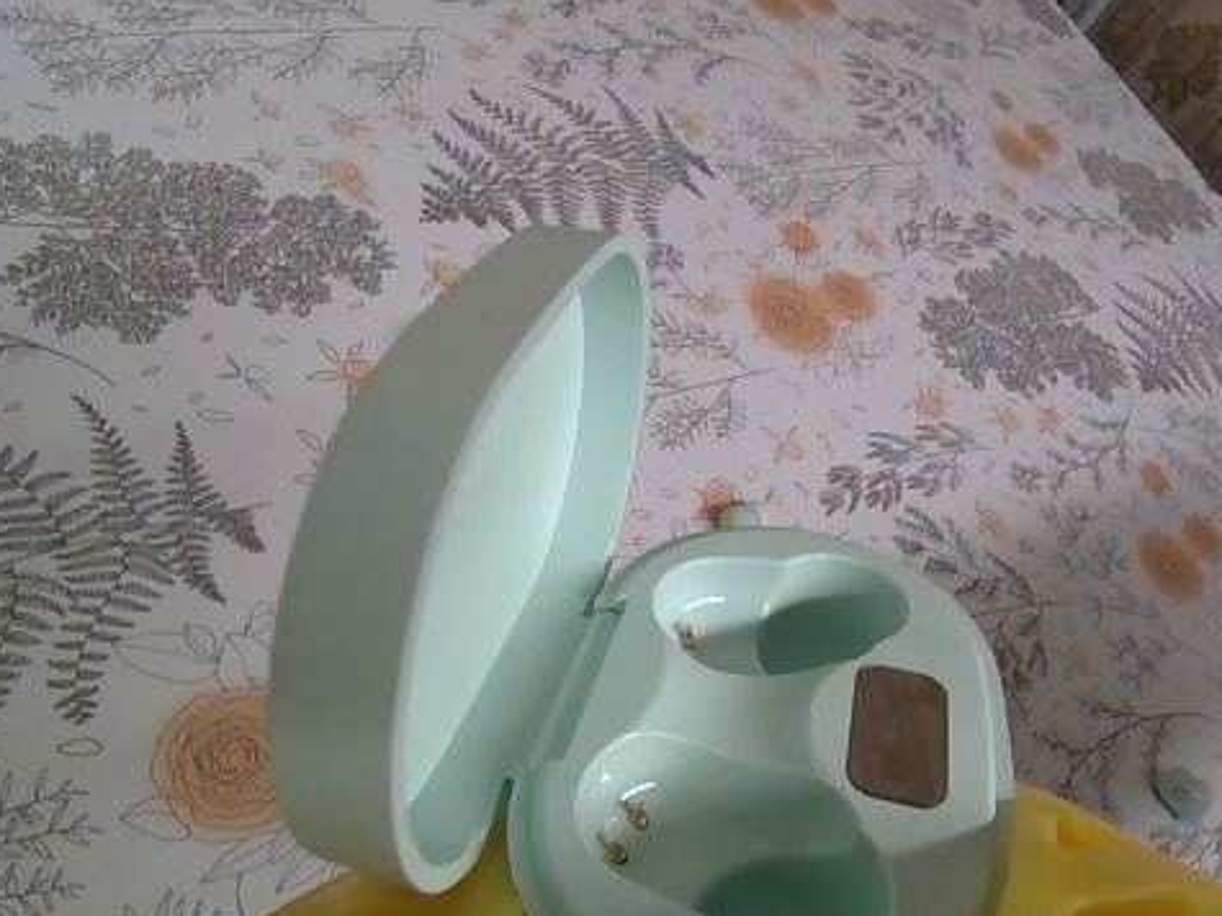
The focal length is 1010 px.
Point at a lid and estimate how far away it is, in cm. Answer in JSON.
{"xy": [479, 644], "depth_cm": 8.8}
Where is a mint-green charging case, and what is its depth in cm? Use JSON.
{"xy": [742, 737], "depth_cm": 8.4}
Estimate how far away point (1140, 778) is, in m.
0.401
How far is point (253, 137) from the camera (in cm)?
37.4
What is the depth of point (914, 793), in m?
0.080
